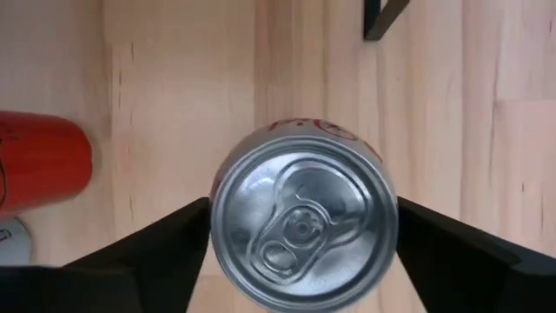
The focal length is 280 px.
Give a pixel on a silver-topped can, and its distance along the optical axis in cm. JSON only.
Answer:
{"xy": [302, 230], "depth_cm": 9.0}

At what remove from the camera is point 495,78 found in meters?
0.191

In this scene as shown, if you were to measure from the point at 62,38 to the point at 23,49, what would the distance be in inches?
1.31

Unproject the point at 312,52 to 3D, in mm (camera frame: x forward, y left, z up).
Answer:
(198, -27, 74)

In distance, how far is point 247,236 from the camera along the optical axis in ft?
0.299

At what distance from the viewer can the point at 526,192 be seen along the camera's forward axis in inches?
7.67

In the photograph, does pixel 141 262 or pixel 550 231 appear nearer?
pixel 141 262

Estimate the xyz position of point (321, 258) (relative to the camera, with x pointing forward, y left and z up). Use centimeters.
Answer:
(9.1, -1.5, -3.2)

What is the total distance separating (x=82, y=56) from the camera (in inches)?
8.27

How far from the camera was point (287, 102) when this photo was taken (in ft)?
0.661

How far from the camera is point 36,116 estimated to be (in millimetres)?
184

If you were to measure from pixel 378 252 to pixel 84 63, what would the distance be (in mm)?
237

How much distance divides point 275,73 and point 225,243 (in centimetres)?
14.1

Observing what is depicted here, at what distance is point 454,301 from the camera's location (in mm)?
72

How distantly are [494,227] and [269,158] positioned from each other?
0.652 feet

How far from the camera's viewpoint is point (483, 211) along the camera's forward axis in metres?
0.197

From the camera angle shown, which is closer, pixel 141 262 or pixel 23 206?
pixel 141 262

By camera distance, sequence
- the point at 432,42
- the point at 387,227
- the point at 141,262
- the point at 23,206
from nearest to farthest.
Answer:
1. the point at 141,262
2. the point at 387,227
3. the point at 23,206
4. the point at 432,42
